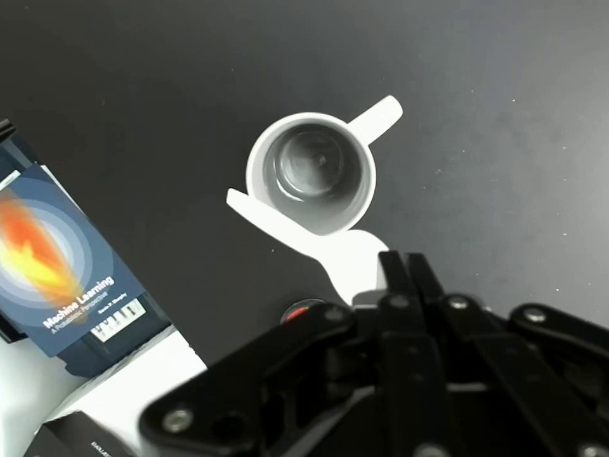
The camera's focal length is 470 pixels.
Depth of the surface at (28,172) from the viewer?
Roughly 67.8 centimeters.
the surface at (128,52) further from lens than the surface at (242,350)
Yes
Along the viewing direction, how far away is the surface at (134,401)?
About 72.8 centimeters.
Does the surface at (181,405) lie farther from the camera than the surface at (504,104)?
No
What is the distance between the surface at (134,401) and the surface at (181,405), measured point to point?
Looks like 72.1 centimeters.
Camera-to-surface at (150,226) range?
About 44.7 centimeters.
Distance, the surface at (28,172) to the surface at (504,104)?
I get 63.0 centimeters.
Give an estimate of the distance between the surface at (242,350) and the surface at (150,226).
Somewhere around 36.6 centimeters.
